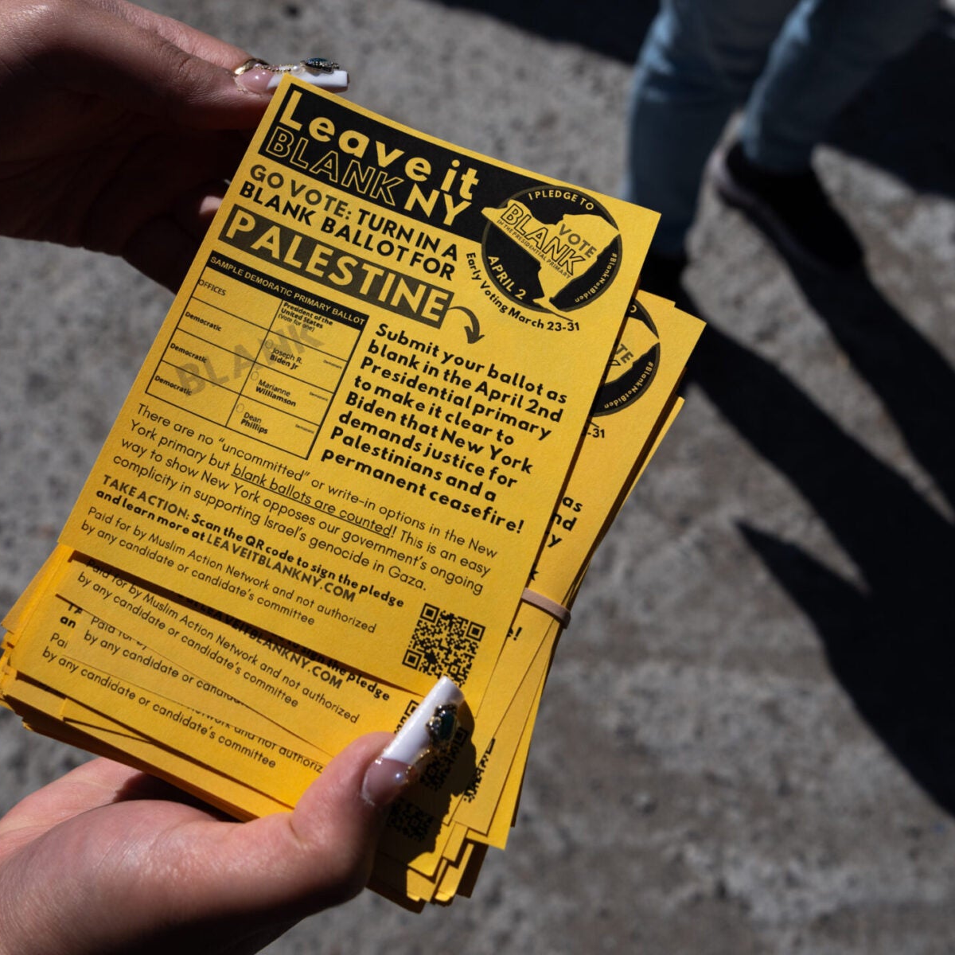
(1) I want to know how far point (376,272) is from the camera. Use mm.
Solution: 626 millimetres
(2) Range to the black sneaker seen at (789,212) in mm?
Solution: 1403 millimetres
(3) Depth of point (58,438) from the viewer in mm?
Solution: 1318 millimetres
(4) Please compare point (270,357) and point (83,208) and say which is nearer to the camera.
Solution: point (270,357)
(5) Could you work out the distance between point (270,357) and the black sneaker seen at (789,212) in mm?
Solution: 1003 millimetres
